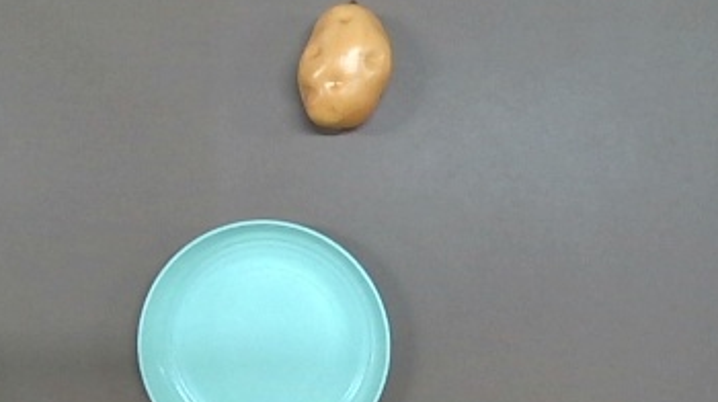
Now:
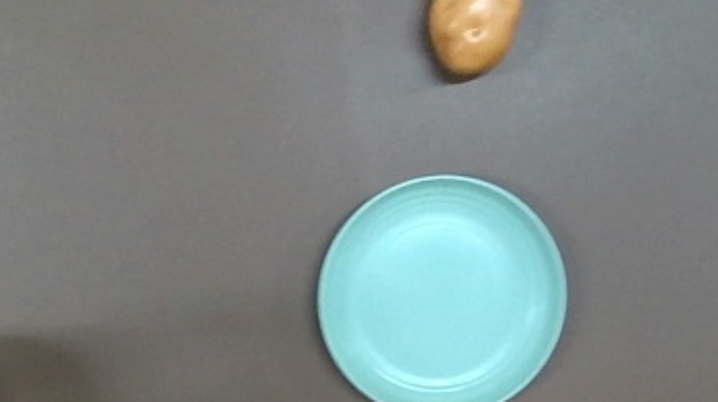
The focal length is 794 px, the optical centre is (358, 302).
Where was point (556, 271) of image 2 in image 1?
[384, 341]
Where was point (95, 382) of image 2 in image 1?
out of view
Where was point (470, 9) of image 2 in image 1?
[335, 62]
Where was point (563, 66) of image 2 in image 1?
[431, 139]
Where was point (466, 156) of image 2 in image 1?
[319, 209]
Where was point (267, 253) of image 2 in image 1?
[104, 264]
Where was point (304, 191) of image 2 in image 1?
[152, 211]
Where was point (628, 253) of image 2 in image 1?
[466, 338]
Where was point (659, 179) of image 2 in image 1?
[510, 270]
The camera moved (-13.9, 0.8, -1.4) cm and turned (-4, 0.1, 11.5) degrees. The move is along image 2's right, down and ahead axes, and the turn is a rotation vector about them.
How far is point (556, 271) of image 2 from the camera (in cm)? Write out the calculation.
Same point in image 1: (384, 341)
Lens distortion: small
Corrected for the turn = (384, 341) rotated by (4, -0.1, -11.5) degrees = (384, 280)
Shift in x = 384 − 556 = -172 px
Pixels from centre = 384 − 358 = 26 px
Depth = (focal length × move right − pixels from centre × move ahead) / shift = (794 × (-13.9) − 26 × (-1.4)) / (-172) = (-11036.6 − (-36.4)) / (-172) = -11000.2 / (-172) = 64.0 cm
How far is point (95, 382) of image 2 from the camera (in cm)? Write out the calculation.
Same point in image 1: out of view, so can't triangulate
Depth ≈ 66.4 cm
